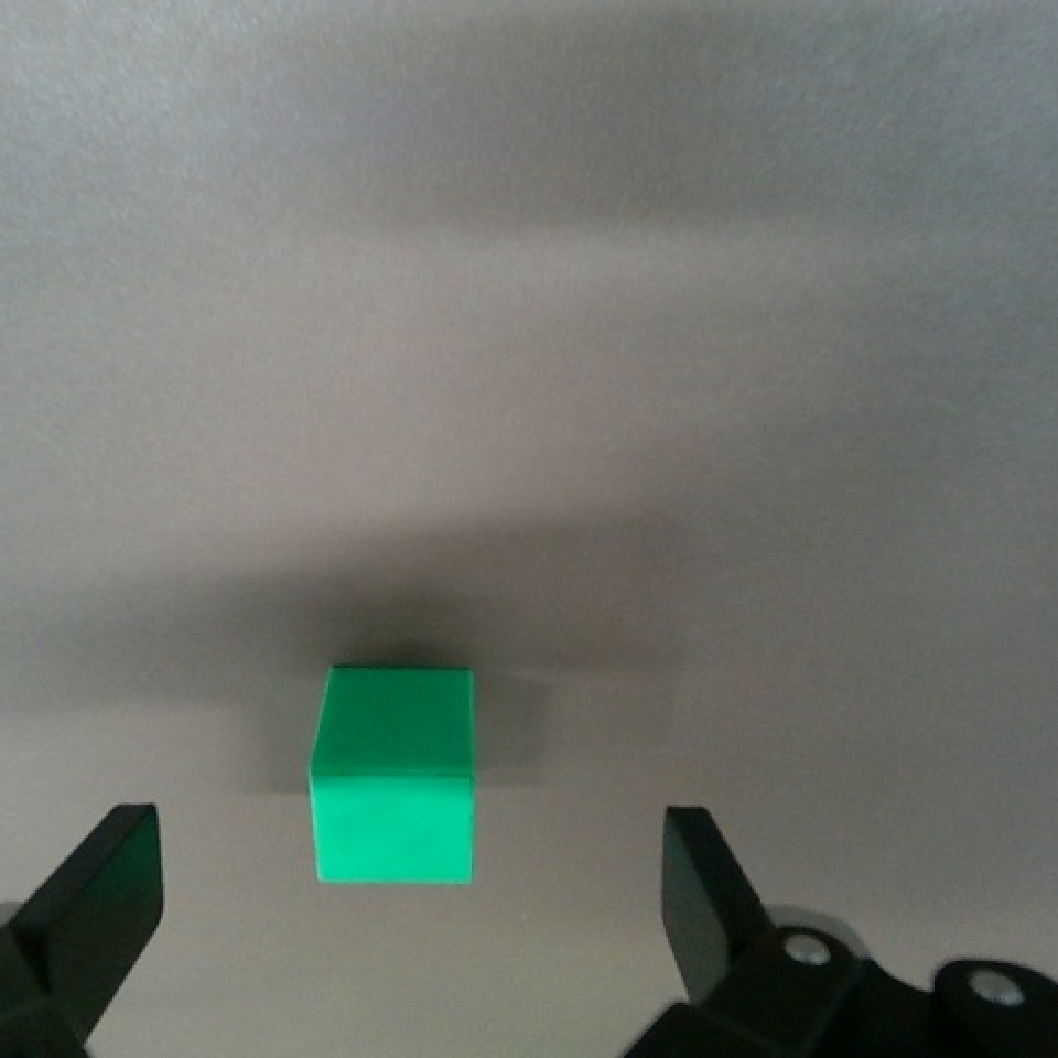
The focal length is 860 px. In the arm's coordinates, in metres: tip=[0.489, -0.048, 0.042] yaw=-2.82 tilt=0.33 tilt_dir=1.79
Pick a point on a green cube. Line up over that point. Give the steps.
Green cube: at (393, 774)
Going straight down, the gripper lands at: (418, 817)
Gap right in the picture ≈ -0.004 m
Gap up in the picture ≈ 0.010 m
Picture right, in the arm's axes = (cos(yaw), sin(yaw)) = (cos(-2.82), sin(-2.82)) = (-0.949, -0.316)
Picture up, in the arm's axes = (-sin(yaw), cos(yaw)) = (0.316, -0.949)
Move = gap right · picture right + gap up · picture up = -0.004 · (-0.949, -0.316) + 0.010 · (0.316, -0.949) = (0.007, -0.008) m
Goal = tip + move = (0.489, -0.048) + (0.007, -0.008) = (0.496, -0.056) m
Length of the move = √(0.007² + (-0.008)²) = 0.011 m
Lined up before moving (within 0.02 m)? 0.011 < 0.02, so yes
